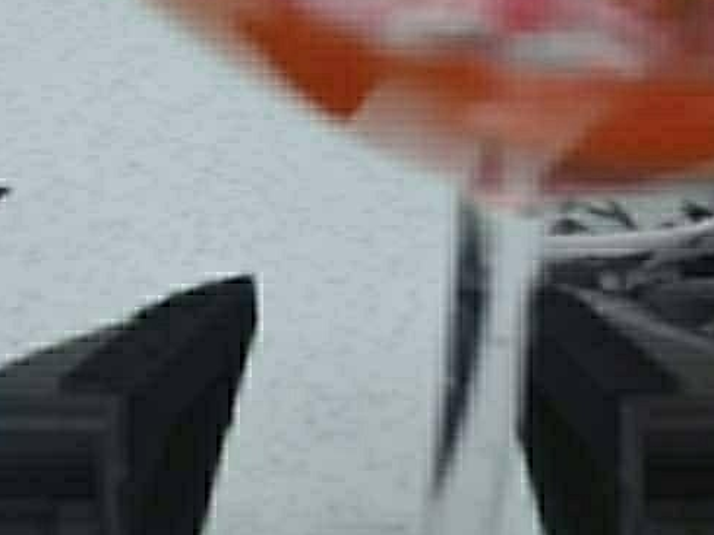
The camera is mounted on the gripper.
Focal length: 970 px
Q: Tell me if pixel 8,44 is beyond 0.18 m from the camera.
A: yep
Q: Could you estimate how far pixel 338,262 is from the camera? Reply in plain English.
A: Approximately 0.276 m.
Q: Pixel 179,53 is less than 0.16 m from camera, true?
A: nope
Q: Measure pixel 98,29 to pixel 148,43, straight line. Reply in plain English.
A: About 0.022 m apart.
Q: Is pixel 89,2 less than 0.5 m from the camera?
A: yep
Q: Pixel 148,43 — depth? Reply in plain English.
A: About 0.348 m from the camera.
